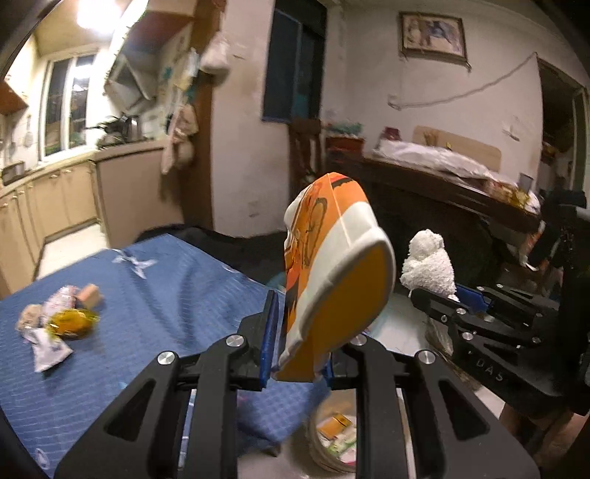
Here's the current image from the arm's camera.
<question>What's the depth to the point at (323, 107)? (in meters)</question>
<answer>The camera is 1.77 m from the point at (323, 107).</answer>
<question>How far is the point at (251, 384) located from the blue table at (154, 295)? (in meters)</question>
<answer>Just about 0.46 m.</answer>
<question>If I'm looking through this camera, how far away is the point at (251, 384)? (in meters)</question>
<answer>It's about 0.07 m away.</answer>
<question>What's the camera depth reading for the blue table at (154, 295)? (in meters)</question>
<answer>Its depth is about 0.41 m.</answer>
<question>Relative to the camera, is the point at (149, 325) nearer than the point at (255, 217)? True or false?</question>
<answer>True</answer>
